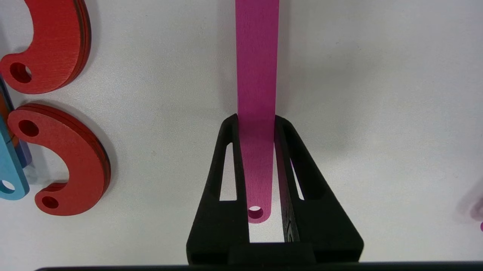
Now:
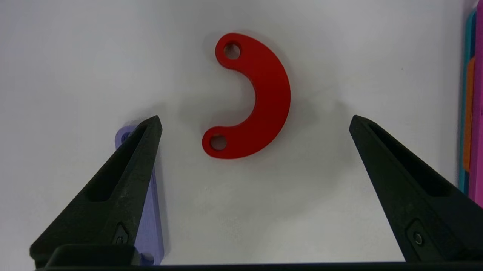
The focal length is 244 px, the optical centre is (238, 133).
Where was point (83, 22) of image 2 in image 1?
out of view
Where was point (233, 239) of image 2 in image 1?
out of view
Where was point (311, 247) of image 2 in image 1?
out of view
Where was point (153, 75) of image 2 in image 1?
out of view
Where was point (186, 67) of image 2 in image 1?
out of view
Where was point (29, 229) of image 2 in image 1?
out of view
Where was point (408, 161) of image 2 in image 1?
on the gripper
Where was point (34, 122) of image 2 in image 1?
out of view
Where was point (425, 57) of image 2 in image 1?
out of view
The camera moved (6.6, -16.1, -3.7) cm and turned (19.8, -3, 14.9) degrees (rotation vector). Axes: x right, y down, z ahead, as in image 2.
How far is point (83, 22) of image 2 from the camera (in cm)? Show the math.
Match in image 1: out of view, so can't triangulate
Depth by eye ≈ 13.9 cm
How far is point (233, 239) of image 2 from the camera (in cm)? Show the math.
Match in image 1: out of view, so can't triangulate
Depth by eye ≈ 14.8 cm
